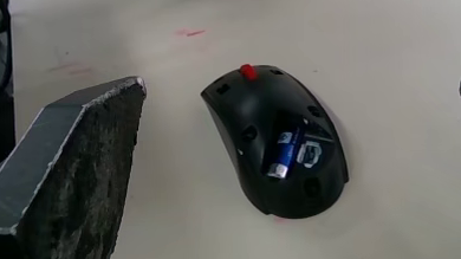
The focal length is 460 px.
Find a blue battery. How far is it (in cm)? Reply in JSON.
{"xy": [289, 138], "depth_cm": 24.0}
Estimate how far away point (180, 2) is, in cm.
38.8
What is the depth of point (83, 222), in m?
0.070
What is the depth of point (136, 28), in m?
0.360
